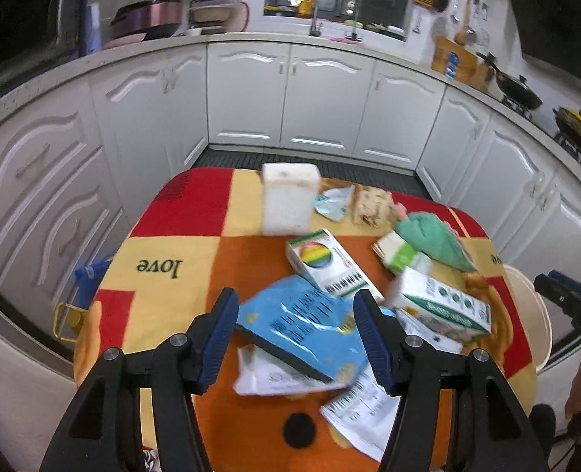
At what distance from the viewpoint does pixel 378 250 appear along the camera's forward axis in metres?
0.269

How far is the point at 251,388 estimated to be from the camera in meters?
0.155

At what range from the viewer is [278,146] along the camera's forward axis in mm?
1423

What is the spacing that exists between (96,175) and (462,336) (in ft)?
2.623

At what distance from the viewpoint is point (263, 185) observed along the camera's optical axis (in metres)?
0.235

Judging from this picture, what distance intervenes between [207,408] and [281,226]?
0.206 meters

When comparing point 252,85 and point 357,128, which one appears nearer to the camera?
point 252,85

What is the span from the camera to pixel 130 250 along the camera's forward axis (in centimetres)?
25.5

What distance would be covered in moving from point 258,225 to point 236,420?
0.223 meters

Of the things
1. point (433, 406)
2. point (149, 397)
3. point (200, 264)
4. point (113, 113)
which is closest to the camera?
point (433, 406)

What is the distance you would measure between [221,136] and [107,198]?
3.213 feet

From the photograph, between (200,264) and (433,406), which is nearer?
(433,406)

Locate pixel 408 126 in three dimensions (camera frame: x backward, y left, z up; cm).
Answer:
(-124.3, -71.8, 67.1)

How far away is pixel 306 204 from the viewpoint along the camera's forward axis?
25.7 centimetres

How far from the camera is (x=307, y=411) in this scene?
0.525ft

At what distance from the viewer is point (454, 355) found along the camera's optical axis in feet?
0.216

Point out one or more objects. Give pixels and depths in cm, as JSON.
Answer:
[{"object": "blue packet", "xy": [299, 325], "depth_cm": 17.8}, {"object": "green-and-white carton", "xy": [441, 306], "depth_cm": 18.7}, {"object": "crumpled wrapper", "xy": [332, 203], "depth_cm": 31.1}, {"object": "patterned table cover", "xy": [173, 231], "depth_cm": 28.4}, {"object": "white block-shaped container", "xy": [289, 199], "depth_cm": 24.8}, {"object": "rainbow-printed box", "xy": [326, 266], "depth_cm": 23.5}]

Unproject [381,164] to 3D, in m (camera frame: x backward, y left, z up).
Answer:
(-1.466, -0.596, 0.471)
